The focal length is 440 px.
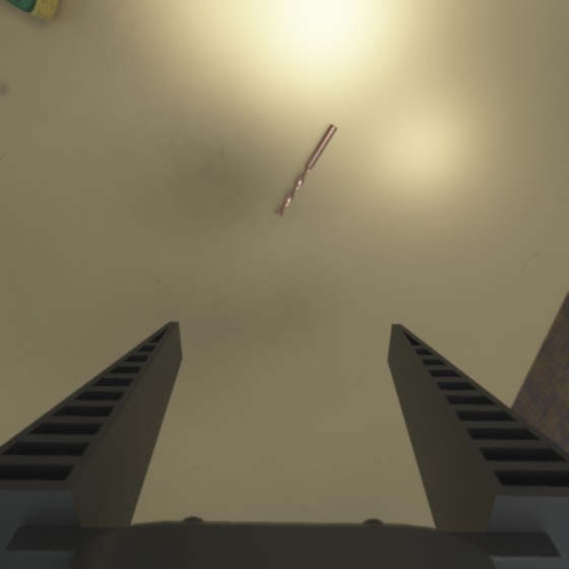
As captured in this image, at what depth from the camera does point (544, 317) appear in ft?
1.06

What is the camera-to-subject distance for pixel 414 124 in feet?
0.86

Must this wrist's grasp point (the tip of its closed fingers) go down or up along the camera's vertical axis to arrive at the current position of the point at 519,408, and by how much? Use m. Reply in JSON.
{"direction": "down", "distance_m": 0.131}

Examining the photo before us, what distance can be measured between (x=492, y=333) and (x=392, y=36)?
215mm

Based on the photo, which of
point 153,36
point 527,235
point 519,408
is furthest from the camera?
point 519,408

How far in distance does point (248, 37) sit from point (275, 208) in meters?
0.10

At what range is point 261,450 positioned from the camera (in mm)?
358

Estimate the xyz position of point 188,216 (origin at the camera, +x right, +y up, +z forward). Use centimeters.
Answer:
(-6.1, 4.3, 27.7)

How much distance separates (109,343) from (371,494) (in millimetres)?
258

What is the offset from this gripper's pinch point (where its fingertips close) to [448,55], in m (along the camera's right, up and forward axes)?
(0.093, 0.153, 0.074)

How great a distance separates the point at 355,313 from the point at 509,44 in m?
0.19

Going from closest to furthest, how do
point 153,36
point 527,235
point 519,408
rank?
point 153,36 → point 527,235 → point 519,408

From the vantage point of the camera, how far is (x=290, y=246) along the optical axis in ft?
0.95

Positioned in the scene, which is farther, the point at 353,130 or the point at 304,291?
the point at 304,291

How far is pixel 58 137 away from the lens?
0.25 meters

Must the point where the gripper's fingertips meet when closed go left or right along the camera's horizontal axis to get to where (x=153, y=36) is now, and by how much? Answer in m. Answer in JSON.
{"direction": "left", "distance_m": 0.071}

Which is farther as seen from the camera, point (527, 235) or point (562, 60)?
point (527, 235)

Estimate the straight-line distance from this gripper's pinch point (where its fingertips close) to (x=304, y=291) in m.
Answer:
0.13

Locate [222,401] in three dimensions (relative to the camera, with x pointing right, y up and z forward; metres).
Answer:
(-0.048, -0.090, 0.336)

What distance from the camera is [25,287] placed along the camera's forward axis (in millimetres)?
290

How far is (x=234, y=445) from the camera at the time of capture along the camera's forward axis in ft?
1.16

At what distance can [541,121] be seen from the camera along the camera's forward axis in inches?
10.50

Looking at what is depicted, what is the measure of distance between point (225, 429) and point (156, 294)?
0.13m

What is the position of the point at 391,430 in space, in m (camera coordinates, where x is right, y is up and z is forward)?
(0.088, -0.119, 0.358)

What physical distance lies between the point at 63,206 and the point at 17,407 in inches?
6.46

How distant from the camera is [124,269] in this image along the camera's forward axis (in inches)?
11.37
